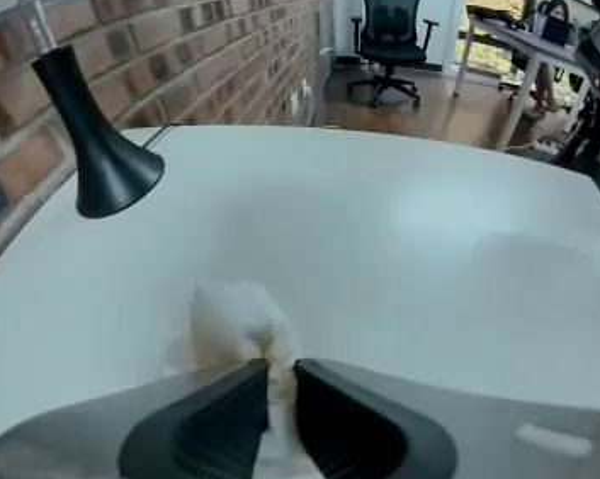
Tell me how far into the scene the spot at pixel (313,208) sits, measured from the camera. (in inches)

The depth is 7.3 in.

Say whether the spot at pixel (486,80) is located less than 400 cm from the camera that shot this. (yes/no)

yes

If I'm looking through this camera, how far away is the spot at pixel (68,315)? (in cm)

13.1 cm, roughly.

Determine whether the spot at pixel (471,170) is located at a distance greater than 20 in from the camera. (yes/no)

no

